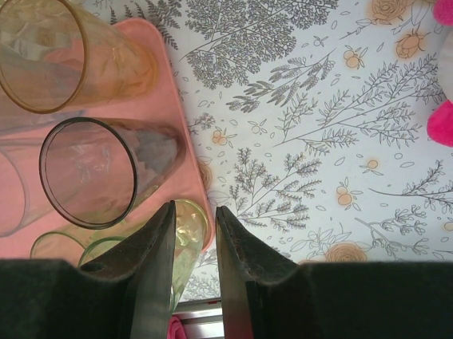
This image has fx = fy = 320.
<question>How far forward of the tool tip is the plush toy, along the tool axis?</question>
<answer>10.8 cm</answer>
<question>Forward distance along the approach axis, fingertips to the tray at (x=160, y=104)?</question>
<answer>19.5 cm</answer>
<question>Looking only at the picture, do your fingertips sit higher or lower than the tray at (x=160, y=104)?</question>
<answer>Lower</answer>
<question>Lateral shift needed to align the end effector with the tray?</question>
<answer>Left 4.1 cm</answer>
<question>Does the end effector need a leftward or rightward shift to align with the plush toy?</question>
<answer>Right</answer>
